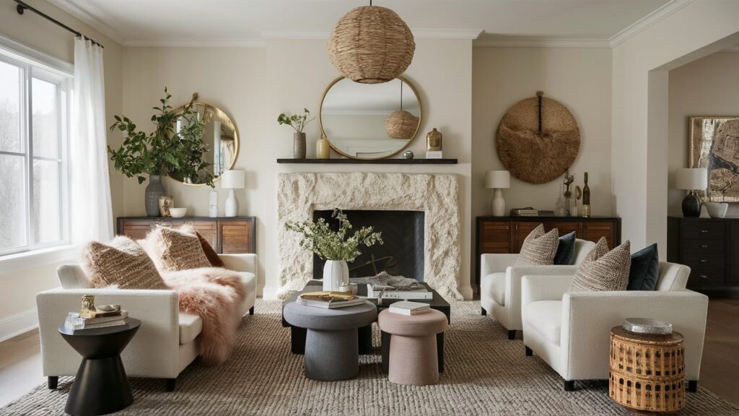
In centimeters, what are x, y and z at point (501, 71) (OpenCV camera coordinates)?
(147, -151, 612)

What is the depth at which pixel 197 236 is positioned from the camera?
4.48 meters

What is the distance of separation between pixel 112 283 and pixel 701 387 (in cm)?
333

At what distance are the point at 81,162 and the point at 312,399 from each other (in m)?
3.39

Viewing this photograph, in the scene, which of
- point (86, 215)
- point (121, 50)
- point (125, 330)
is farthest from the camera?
point (121, 50)

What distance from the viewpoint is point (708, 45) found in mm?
4410

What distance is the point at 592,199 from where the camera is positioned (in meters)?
6.19

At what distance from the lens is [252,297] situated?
15.1 ft

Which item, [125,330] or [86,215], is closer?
[125,330]

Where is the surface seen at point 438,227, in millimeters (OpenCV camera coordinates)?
(707, 204, 5660)

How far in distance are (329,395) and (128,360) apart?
108 centimetres

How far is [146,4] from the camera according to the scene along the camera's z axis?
194 inches

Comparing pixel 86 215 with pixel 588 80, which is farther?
pixel 588 80

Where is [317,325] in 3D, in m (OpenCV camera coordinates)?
(-0.29, 0.65, 3.05)

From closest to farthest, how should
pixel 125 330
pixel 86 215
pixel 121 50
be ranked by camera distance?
pixel 125 330 < pixel 86 215 < pixel 121 50

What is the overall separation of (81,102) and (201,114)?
1338 millimetres

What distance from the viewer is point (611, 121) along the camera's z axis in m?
6.17

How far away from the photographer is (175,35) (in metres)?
5.88

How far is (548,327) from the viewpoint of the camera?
3.12 meters

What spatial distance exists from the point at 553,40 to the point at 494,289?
10.4 feet

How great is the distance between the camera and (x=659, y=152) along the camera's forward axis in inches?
211

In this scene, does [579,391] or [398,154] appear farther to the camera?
[398,154]

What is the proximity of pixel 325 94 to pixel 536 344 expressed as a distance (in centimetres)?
338
